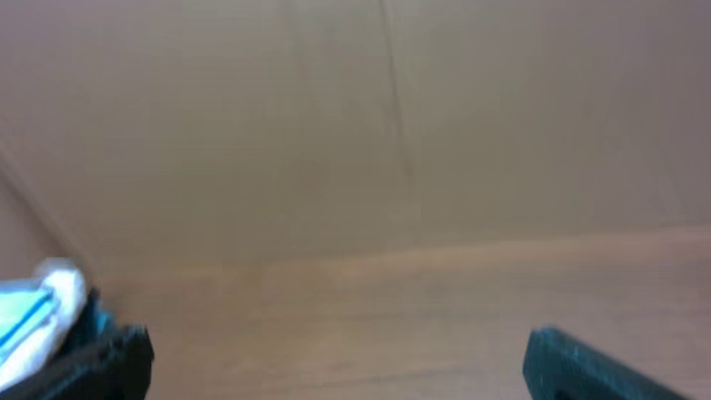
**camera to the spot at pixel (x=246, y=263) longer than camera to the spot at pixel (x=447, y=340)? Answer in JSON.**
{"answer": true}

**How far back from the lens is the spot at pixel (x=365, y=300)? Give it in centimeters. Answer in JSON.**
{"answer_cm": 65.3}

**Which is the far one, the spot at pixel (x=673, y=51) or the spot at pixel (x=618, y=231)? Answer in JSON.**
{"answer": "spot at pixel (x=618, y=231)"}

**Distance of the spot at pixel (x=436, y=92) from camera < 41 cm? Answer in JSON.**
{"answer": false}

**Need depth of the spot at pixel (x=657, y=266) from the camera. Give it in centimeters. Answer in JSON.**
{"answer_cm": 56.6}

